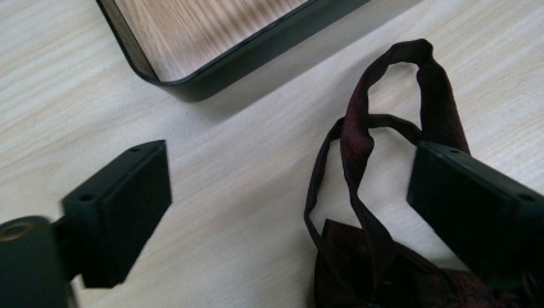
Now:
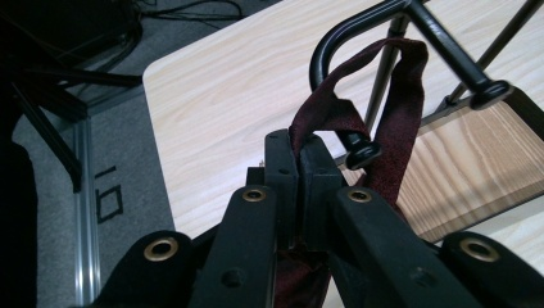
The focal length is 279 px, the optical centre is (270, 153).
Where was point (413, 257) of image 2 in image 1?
on the gripper
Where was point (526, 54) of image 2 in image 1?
out of view
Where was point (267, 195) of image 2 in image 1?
on the gripper
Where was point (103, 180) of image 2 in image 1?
out of view
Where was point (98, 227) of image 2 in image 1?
out of view
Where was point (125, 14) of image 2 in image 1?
out of view
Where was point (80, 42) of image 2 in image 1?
out of view
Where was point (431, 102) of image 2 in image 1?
out of view
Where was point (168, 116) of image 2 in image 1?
out of view
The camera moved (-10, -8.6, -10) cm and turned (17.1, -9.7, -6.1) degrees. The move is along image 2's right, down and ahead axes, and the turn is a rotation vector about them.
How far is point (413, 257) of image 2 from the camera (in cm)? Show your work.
In image 1: it moves with the camera, so can't triangulate
Estimated depth ≈ 5.5 cm
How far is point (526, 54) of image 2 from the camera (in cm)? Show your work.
In image 1: out of view, so can't triangulate
Estimated depth ≈ 28.9 cm
